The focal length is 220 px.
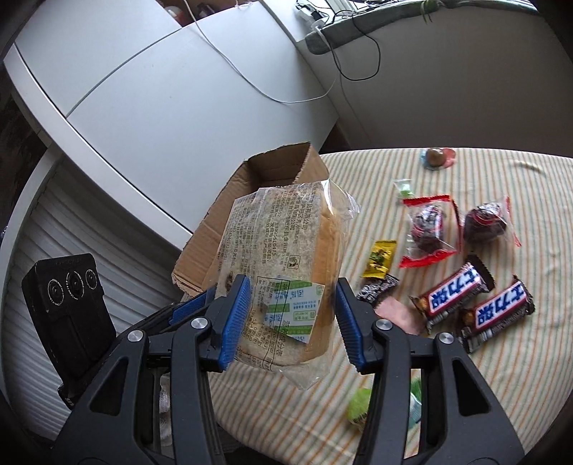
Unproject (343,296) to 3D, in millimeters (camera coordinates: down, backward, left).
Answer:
(34, -99, -26)

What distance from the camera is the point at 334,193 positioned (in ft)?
0.41

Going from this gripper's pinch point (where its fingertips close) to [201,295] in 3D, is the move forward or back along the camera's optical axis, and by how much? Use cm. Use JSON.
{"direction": "forward", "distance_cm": 2.3}

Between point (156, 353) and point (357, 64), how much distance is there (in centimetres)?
72.6

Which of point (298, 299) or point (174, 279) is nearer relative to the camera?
point (298, 299)

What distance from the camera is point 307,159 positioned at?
0.28 metres

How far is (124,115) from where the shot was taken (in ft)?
0.88

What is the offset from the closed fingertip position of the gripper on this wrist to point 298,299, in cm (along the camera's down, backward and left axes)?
(0.0, 2.3, -0.4)

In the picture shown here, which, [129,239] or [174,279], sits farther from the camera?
[129,239]

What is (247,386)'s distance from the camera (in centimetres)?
19.5

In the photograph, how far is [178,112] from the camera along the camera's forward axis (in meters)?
0.34

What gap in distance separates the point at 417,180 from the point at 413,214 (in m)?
0.07

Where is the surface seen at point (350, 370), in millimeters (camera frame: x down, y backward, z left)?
(128, -159, -56)

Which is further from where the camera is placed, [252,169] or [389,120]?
[389,120]

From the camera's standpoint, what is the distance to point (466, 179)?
192 mm

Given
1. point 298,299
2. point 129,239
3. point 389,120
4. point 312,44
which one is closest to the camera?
point 298,299

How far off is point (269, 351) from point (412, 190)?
234mm

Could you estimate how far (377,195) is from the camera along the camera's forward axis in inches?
10.27

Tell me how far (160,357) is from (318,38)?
740 mm

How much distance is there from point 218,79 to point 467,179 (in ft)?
1.62

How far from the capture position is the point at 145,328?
13.9 centimetres

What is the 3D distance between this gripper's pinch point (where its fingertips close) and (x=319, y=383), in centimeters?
11.9

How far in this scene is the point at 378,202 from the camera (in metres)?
0.25

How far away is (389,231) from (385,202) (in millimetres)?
44

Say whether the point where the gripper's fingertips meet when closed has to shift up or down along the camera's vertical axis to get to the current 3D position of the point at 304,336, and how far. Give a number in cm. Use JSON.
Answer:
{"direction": "down", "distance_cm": 1.8}

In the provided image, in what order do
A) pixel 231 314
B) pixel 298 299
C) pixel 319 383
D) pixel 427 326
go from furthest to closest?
1. pixel 319 383
2. pixel 427 326
3. pixel 298 299
4. pixel 231 314

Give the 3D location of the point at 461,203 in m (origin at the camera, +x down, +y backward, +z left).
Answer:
(-0.025, -0.185, -0.189)
